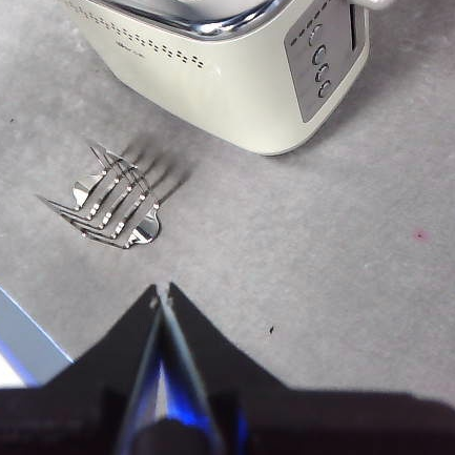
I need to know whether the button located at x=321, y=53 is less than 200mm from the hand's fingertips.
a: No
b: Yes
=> a
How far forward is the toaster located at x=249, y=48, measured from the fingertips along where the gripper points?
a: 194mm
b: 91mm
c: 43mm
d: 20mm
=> a
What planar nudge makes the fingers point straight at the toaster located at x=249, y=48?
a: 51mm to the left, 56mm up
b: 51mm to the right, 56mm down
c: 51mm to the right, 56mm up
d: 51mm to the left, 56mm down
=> c
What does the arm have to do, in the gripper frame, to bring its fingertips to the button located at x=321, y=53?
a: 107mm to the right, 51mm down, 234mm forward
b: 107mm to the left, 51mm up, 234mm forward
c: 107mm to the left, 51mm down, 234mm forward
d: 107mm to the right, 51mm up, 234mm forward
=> d
